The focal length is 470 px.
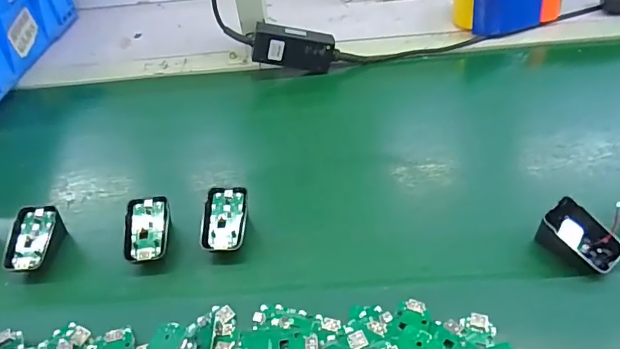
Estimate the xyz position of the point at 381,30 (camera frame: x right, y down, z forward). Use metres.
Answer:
(0.121, -0.241, 0.795)

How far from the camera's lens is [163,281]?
0.47 meters

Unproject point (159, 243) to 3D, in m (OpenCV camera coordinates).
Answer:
(-0.150, 0.069, 0.472)

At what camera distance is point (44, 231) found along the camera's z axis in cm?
49.7

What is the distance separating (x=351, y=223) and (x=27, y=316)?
444mm

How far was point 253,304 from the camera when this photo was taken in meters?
0.43

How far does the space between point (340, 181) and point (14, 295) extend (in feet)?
1.48

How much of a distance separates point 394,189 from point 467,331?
34.5cm

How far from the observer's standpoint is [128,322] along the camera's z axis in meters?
0.43

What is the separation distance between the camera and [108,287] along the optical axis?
469mm

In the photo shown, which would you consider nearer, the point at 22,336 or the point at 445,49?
the point at 22,336

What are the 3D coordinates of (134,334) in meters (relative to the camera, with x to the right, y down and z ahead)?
(-0.153, 0.139, 0.412)

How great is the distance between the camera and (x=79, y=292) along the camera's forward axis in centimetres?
46.8

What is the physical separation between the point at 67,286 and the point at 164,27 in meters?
0.56

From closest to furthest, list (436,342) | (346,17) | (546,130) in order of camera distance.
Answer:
(436,342)
(546,130)
(346,17)

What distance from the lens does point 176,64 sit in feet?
2.49

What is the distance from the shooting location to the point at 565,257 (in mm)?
435

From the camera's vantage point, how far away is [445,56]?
0.72 m

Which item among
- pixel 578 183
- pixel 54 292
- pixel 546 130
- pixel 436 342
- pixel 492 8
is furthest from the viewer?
pixel 492 8

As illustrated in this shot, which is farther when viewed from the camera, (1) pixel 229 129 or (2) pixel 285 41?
(1) pixel 229 129

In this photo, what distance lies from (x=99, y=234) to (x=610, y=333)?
50.6cm

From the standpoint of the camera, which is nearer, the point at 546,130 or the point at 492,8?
the point at 546,130

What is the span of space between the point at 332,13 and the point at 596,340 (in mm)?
658
